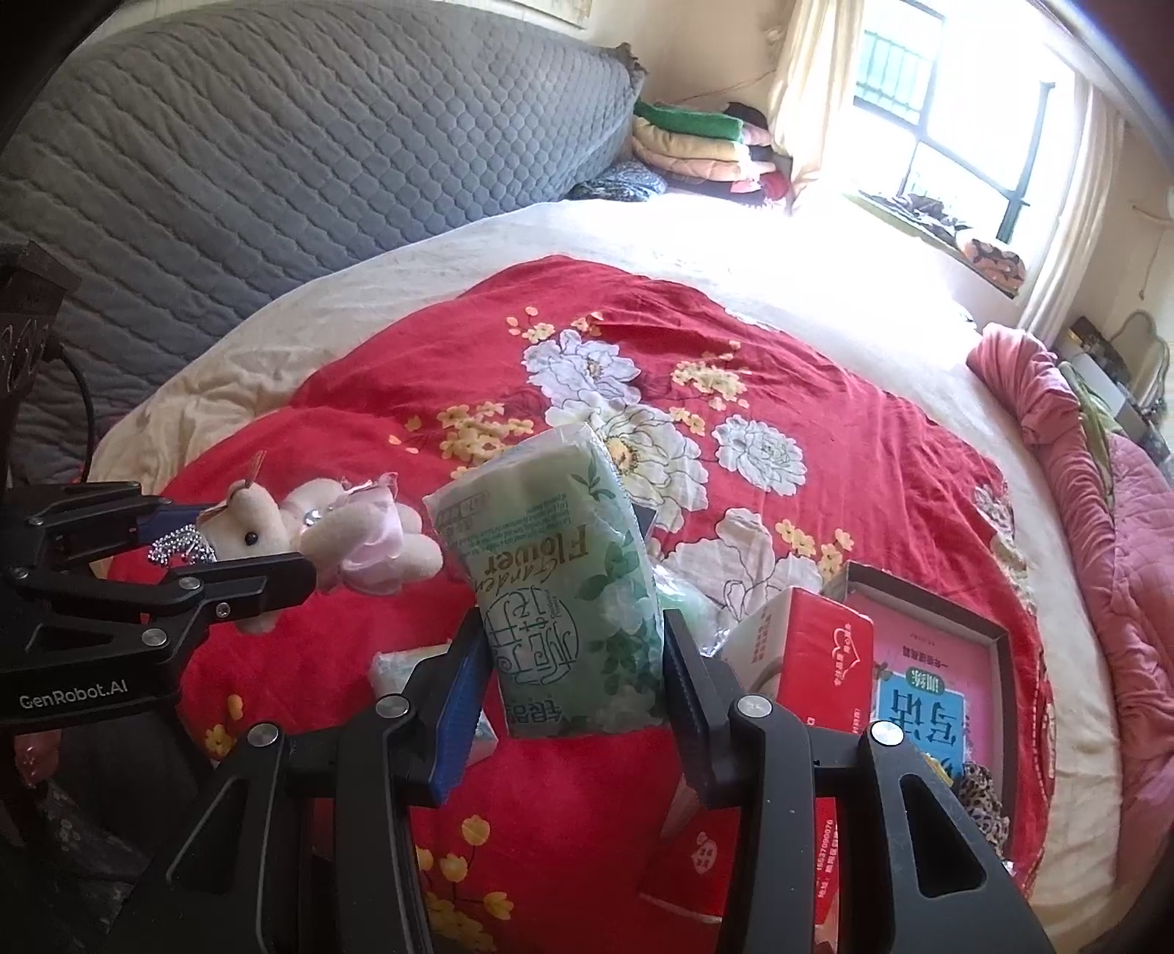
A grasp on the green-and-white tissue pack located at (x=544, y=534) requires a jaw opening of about 43 millimeters.
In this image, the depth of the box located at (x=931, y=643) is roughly 295 millimeters.
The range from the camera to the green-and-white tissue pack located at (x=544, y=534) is 105 millimeters.
